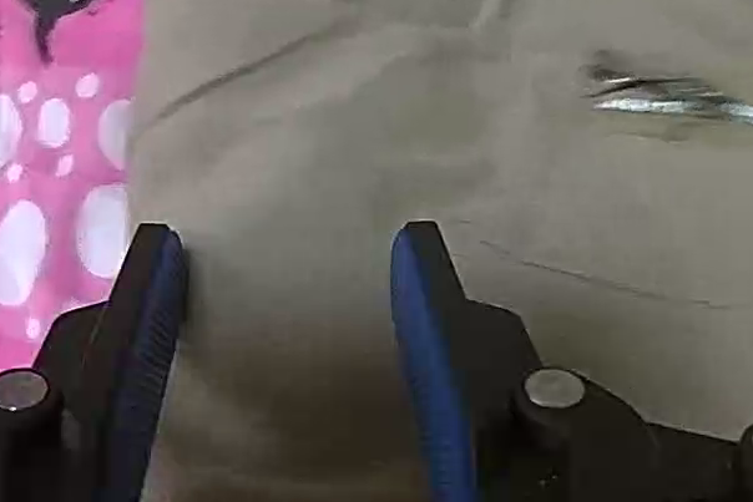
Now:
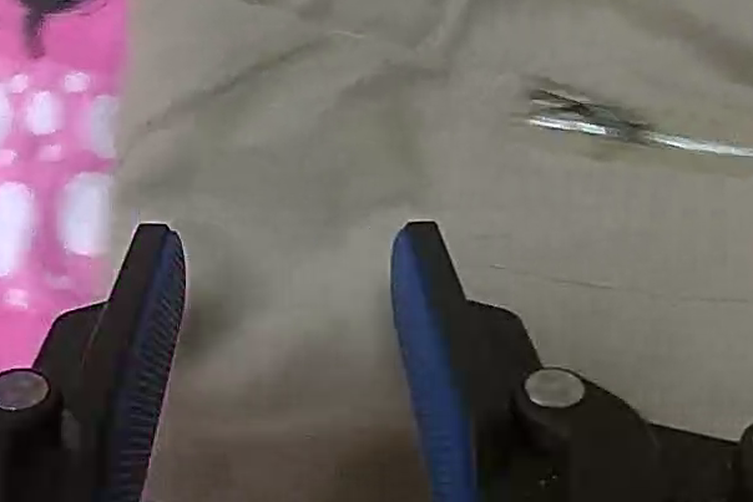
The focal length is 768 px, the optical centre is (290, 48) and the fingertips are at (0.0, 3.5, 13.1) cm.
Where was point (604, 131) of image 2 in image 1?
[680, 108]
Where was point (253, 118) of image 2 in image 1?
[276, 112]
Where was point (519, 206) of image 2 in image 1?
[581, 193]
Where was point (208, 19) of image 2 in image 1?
[226, 6]
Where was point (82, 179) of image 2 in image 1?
[101, 193]
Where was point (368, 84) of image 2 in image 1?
[403, 67]
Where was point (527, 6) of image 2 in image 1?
out of view
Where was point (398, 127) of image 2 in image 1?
[439, 114]
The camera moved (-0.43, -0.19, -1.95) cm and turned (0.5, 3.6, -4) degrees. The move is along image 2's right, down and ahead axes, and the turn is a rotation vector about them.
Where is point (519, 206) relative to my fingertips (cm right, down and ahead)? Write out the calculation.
Match in image 1: (581, 193)
Lens distortion: too large to triangulate
Depth: about 16.5 cm
Right of the camera: about 5.1 cm
Down from the camera: about 3.5 cm
From the fingertips = (right, down, depth) - fingertips = (5.1, 3.5, 16.5) - (0.0, 3.5, 13.1) = (5.1, 0.0, 3.4) cm
Between the fingers? no
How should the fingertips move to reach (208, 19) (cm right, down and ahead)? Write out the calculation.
Match in image 1: (226, 6)
Lens distortion: small
Without the rotation = (226, 6) rotated by (-0.5, -3.6, 4) degrees = (180, 6)
Parallax in x = 180 - 208 = -28 px
Pixels from centre = 180 - 290 = -110 px
Depth = (focal length * move right - pixels from centre * move ahead) / parallax = (768 * (-0.43) - (-110) * (-1.95)) / (-28) = (-330.24 - 214.5) / (-28) = -544.74 / (-28) = 19.5 cm
Right of the camera = (x - centre x) * depth / focal length = (208 - 290) * 19.5 / 768 = -2.1 cm
Down from the camera = (y - centre y) * depth / focal length = (19 - 48) * 19.5 / 768 = -0.7 cm
From the fingertips = (right, down, depth) - fingertips = (-2.1, -0.7, 19.5) - (0.0, 3.5, 13.1) = (-2.1, -4.2, 6.4) cm
Between the fingers? no
